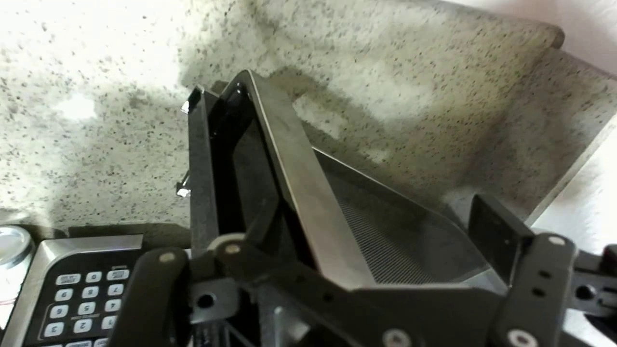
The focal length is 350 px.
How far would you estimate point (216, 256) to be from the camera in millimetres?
112

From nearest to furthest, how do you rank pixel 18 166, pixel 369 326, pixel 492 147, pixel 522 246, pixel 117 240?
1. pixel 369 326
2. pixel 522 246
3. pixel 18 166
4. pixel 117 240
5. pixel 492 147

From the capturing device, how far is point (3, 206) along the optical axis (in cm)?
32.3

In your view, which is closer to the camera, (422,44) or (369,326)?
(369,326)

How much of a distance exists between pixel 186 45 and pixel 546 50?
36.8 cm

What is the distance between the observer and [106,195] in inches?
13.63

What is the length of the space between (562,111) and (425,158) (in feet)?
0.478

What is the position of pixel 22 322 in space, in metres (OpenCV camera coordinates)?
(-0.225, 0.117, 0.277)

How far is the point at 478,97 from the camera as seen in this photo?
0.398m

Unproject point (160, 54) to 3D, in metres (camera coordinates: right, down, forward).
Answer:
(-0.118, -0.094, 0.278)

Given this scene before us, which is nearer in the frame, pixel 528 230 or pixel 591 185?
pixel 528 230

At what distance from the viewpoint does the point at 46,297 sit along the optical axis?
0.962 ft

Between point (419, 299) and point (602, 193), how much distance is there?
395 millimetres

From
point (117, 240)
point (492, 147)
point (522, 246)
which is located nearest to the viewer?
point (522, 246)

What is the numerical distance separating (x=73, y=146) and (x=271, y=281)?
0.963 feet

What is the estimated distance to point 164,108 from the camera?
0.307 metres

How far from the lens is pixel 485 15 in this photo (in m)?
0.337

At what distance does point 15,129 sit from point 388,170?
1.202 ft

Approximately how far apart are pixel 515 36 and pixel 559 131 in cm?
10.8

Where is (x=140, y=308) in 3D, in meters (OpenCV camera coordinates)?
(-0.042, 0.033, 0.086)

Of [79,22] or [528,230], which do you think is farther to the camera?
[79,22]

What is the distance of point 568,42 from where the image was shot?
38.0 centimetres

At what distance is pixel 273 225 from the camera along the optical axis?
5.15 inches
